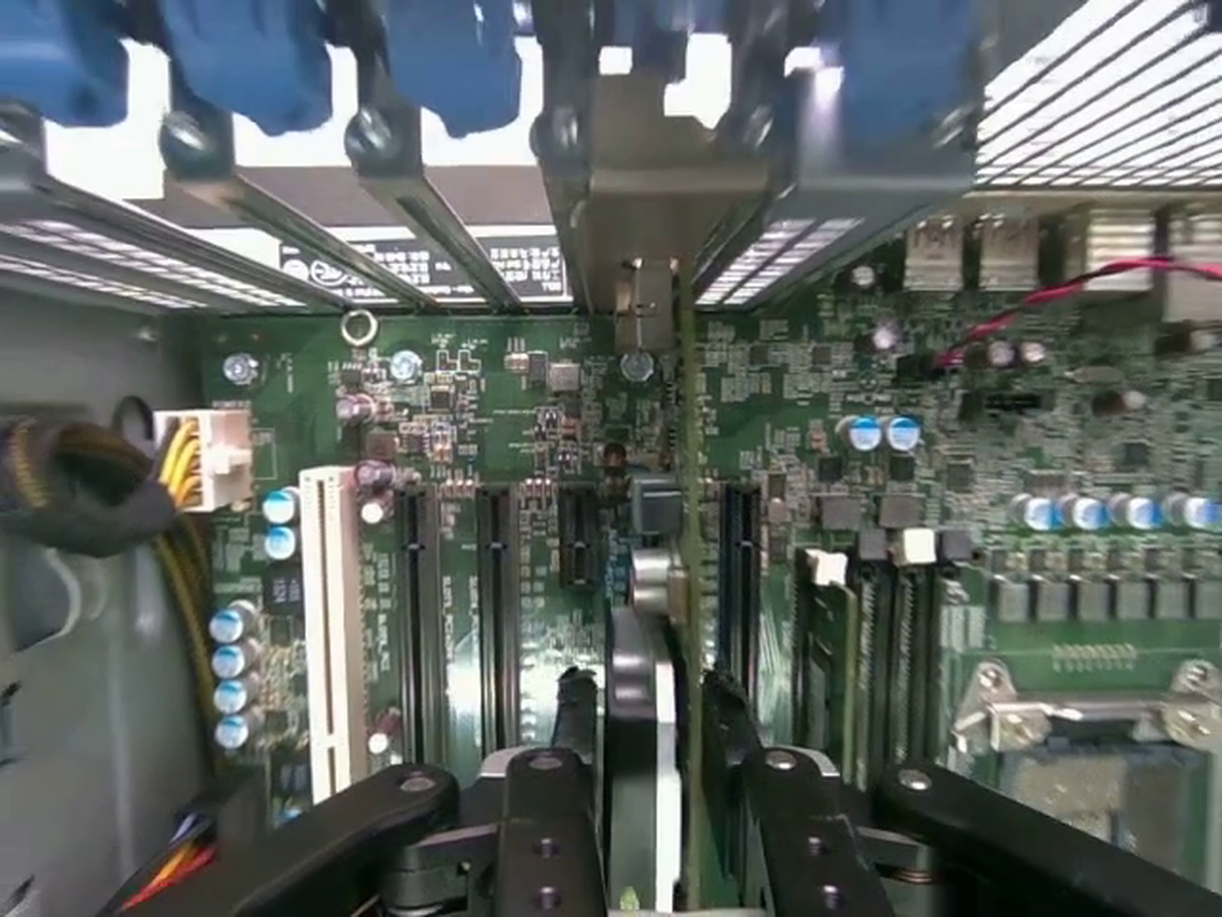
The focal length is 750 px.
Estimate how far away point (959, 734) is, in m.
0.197
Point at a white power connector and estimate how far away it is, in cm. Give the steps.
Location: (226, 457)
Edge pixels: (202, 409), (207, 510)
Apparent size = √((207 - 202)² + (510 - 409)²) = 101 px
Actual size ≈ 2.3 cm
Distance from the camera = focal length × actual size / apparent size = 750 × 2.3 / 101 = 17.1 cm
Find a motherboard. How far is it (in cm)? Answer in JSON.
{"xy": [969, 558], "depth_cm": 17.7}
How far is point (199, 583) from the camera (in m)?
0.188
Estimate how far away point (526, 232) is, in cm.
11.2
